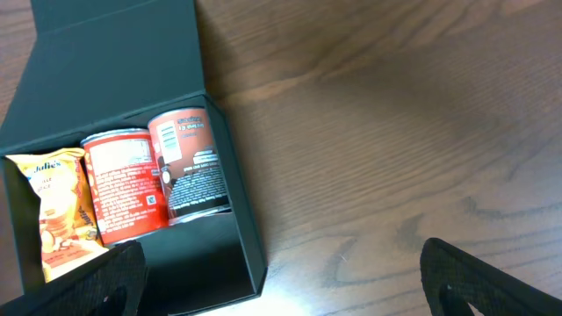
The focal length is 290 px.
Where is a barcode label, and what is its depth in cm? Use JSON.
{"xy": [170, 148], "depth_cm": 25.8}
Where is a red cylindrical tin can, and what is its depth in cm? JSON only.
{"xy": [121, 167], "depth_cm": 26.0}
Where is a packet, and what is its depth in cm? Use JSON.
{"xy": [71, 241], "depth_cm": 24.7}
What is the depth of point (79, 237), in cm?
24.9
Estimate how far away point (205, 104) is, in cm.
25.3
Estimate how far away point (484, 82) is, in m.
0.327
